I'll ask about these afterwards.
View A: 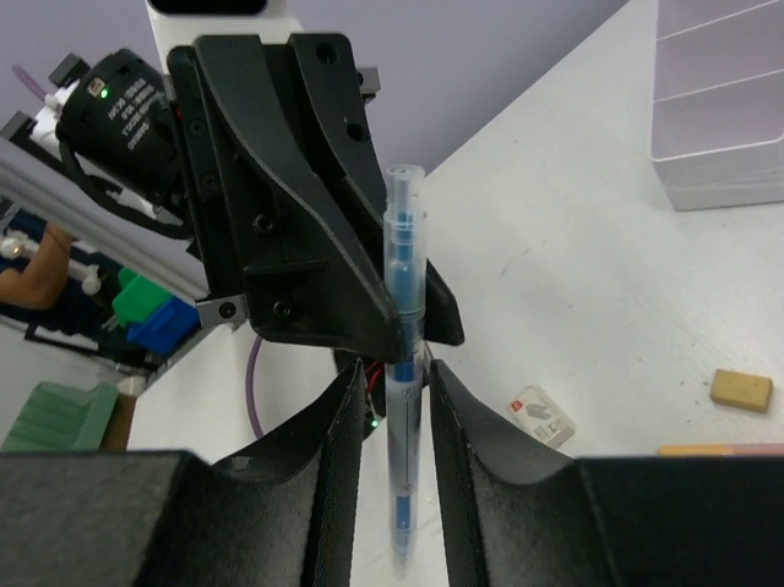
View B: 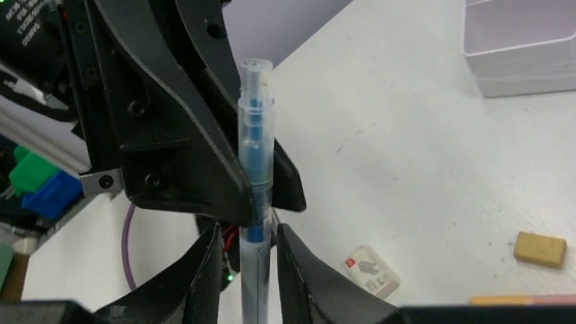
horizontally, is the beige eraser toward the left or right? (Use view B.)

right

